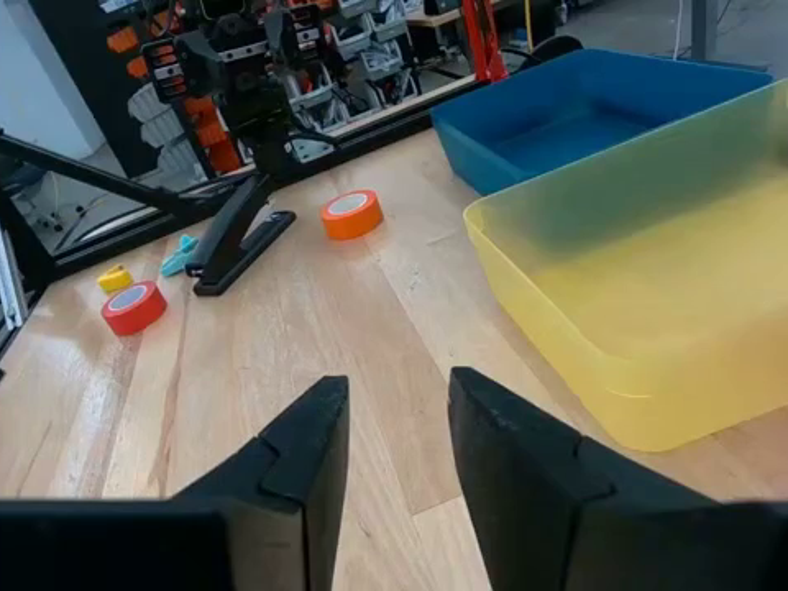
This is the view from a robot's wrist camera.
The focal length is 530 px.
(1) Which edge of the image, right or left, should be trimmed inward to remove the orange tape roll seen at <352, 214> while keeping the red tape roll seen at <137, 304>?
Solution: Right
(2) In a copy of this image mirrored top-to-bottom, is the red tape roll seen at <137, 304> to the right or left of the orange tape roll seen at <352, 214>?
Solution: Left
